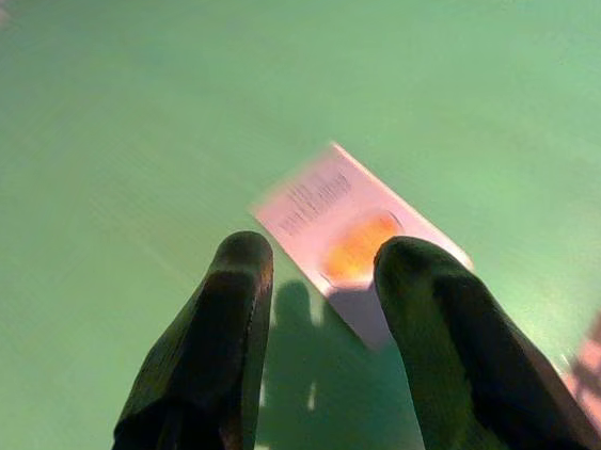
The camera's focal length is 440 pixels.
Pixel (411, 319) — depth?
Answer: Looks like 8.5 cm.
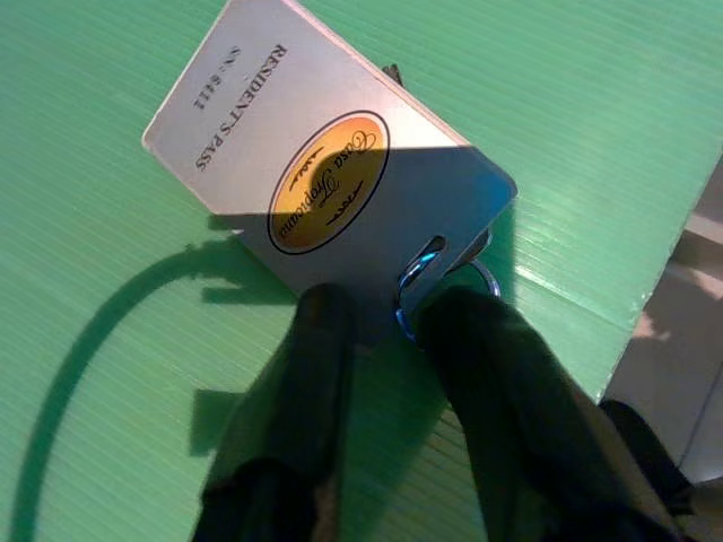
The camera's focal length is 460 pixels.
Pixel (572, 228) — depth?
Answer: Looks like 10.7 cm.
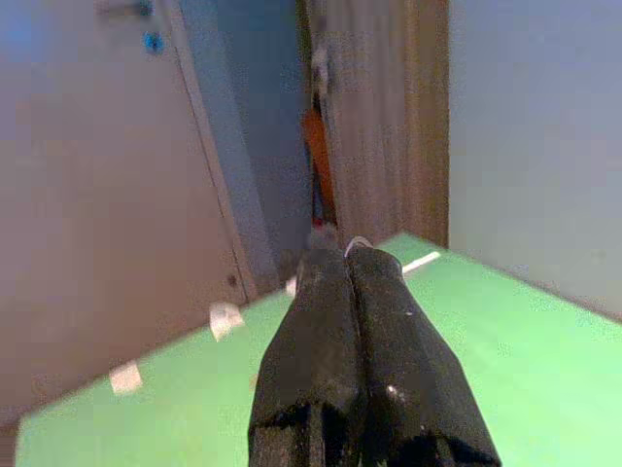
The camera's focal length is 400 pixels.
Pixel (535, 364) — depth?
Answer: Looks like 39.2 cm.
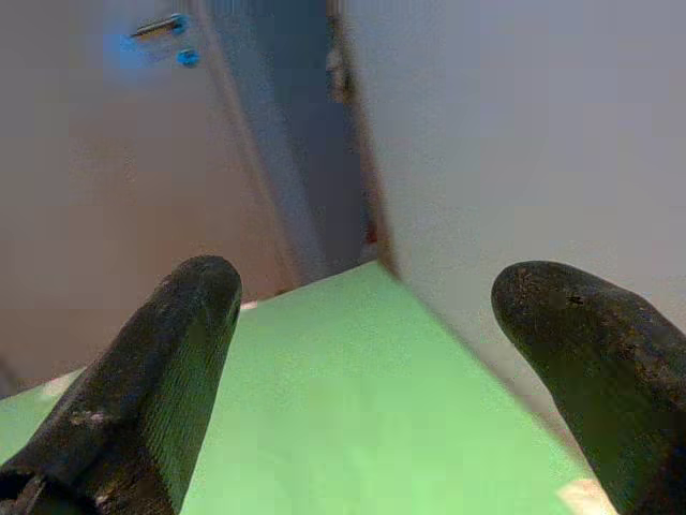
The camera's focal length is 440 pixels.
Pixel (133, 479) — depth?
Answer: Looks like 5.8 cm.
